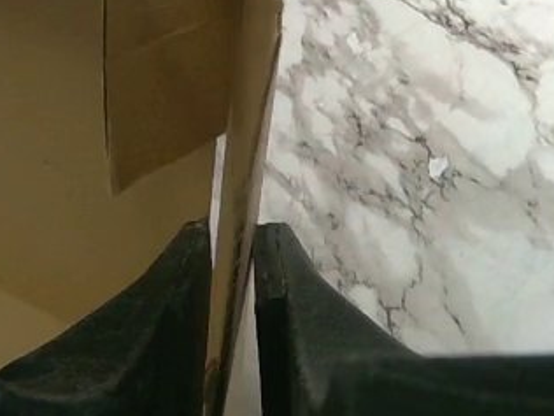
Let me know the depth of the spot at (92, 339).
=> Somewhere near 8.5 cm.
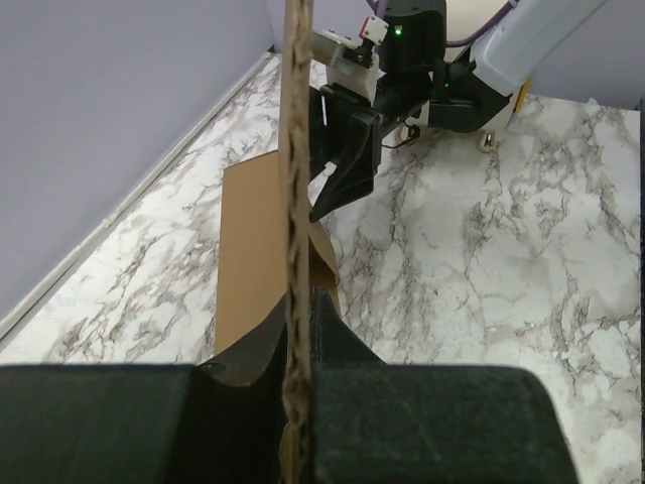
Let me know the depth of the spot at (589, 250).
=> Somewhere near 51.1 cm.
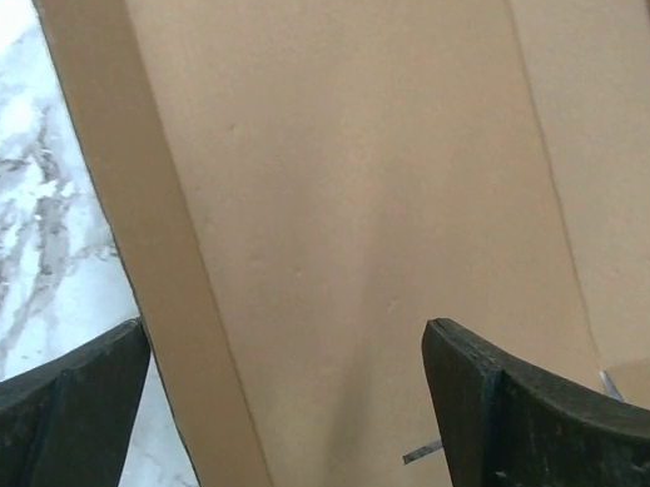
Let me know the depth of the spot at (110, 391).
=> Somewhere near 11.5 cm.
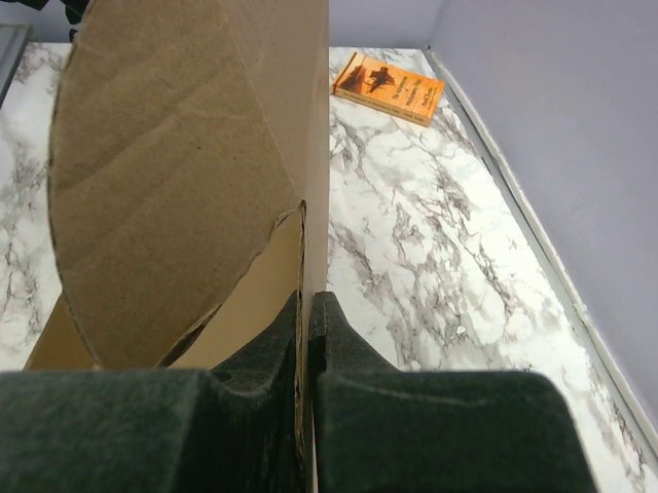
Let me know the depth of the spot at (635, 20).
=> Somewhere near 42.5 cm.
